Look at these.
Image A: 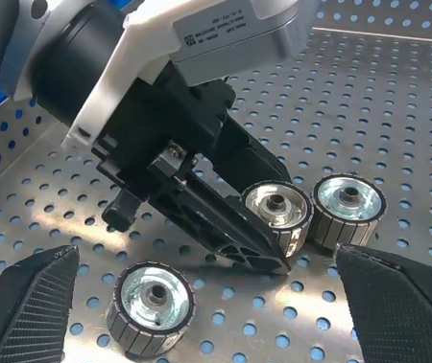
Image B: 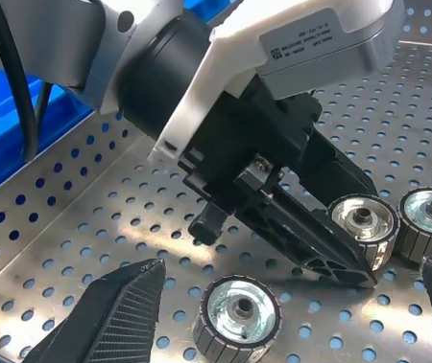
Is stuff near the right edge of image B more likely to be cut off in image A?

No.

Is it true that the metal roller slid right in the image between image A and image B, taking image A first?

Yes.

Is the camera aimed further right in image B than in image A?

No.

